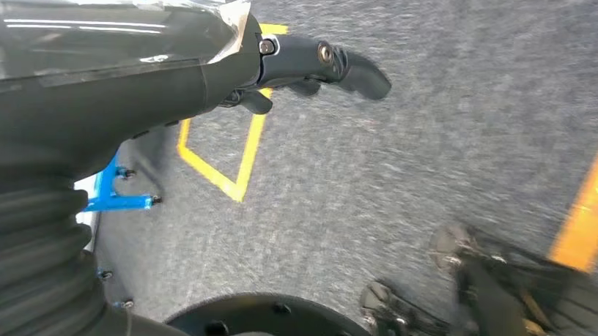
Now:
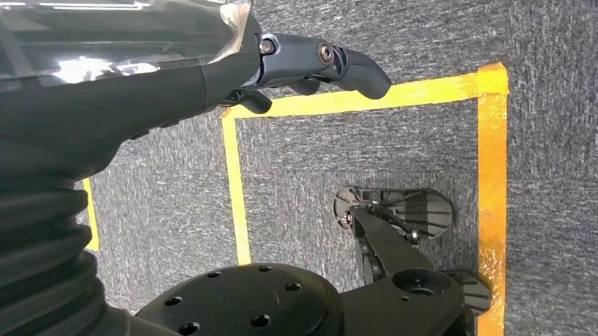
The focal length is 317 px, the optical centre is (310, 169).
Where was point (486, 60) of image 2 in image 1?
out of view
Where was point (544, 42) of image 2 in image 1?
out of view
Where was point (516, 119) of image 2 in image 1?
out of view
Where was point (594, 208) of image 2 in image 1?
out of view
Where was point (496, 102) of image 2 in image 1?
out of view
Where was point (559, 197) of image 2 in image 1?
out of view
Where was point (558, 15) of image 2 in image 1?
out of view
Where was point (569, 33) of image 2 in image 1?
out of view
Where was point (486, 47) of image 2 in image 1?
out of view
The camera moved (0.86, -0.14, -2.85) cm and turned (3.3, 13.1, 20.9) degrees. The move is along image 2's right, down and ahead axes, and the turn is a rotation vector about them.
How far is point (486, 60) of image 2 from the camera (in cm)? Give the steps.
Same point in image 1: out of view, so can't triangulate
Depth by eye ≈ 23.4 cm
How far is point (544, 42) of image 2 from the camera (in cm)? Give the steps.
Same point in image 1: out of view, so can't triangulate
Depth by eye ≈ 21.8 cm
